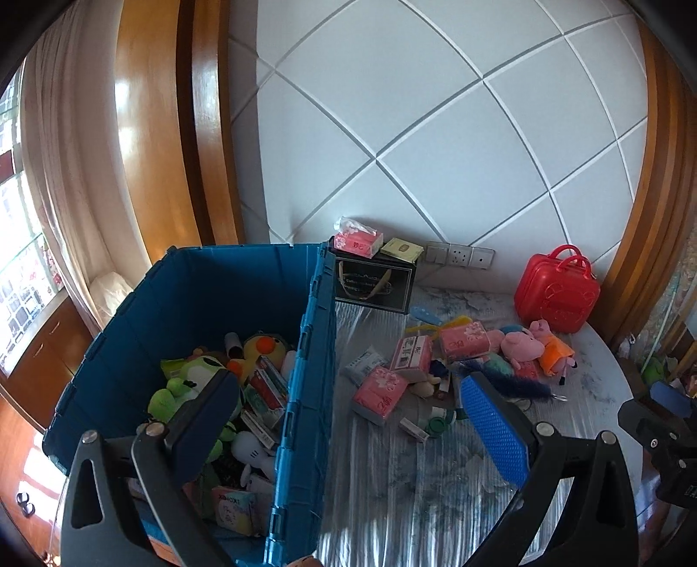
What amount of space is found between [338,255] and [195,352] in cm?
48.2

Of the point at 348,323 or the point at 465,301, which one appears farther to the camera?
the point at 465,301

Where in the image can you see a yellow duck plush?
(262,349)

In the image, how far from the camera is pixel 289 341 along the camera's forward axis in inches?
28.25

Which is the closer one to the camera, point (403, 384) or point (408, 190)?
point (403, 384)

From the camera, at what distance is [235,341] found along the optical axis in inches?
25.79

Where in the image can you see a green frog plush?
(187, 380)

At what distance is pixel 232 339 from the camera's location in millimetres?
660

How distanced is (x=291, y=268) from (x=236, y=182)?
0.399 meters

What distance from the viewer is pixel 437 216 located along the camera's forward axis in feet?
2.619

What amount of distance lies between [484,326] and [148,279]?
948mm

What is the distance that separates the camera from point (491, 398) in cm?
8.6

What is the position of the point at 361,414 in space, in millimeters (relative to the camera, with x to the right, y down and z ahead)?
(32, 264, 555)

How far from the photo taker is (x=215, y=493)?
1.053ft

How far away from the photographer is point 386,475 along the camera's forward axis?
1.481 ft

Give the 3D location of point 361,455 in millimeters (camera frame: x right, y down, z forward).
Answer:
(31, 334, 487)

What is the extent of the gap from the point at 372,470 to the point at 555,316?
747 millimetres

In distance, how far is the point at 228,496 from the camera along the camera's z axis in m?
0.314

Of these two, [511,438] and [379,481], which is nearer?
[511,438]
